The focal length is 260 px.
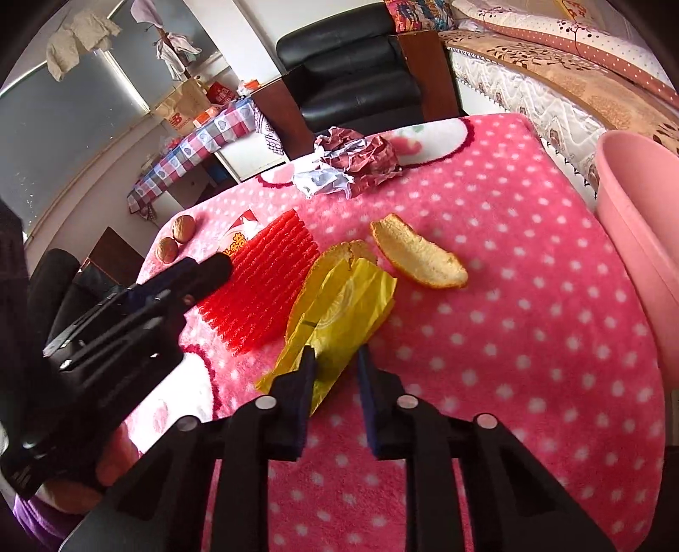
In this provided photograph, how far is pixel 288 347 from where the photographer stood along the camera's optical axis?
0.128 metres

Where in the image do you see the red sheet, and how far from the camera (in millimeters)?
(262,288), 155 millimeters

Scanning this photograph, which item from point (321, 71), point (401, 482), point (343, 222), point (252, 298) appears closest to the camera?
point (401, 482)

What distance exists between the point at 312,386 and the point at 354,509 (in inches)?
2.69

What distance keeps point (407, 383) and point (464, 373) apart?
2.8 centimetres

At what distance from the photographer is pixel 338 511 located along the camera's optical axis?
91 millimetres

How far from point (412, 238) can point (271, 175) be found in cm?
20.1

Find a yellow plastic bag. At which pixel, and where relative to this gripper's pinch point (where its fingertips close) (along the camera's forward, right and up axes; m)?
[344,310], offset (-0.004, 0.002, 0.026)

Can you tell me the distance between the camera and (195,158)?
4.076 ft

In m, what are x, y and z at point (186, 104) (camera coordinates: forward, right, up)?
(1.196, -1.007, 1.225)

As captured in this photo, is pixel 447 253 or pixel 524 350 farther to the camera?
pixel 447 253

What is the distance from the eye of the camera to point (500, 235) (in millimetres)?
136

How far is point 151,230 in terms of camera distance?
1645 millimetres

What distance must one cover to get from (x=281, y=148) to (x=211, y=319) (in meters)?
1.274

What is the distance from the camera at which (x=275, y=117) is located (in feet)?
3.449

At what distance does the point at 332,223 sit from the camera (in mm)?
202

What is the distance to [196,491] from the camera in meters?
0.045

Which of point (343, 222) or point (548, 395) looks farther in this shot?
point (343, 222)

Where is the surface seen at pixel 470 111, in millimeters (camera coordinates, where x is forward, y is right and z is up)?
(871, 600, 801)
